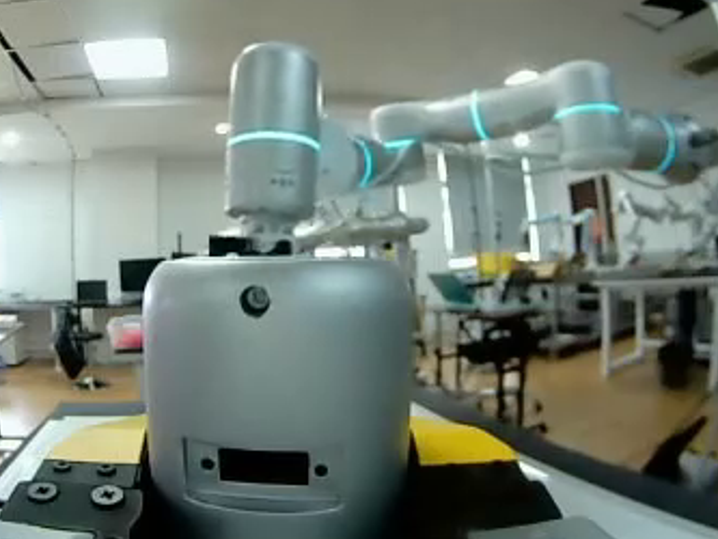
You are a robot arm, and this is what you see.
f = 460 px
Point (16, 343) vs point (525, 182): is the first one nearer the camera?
Yes
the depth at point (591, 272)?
About 3.84 m
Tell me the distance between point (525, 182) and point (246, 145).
About 5.20 m
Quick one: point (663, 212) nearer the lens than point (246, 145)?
No
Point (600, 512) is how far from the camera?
About 0.33 m
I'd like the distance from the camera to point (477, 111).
About 0.79 m
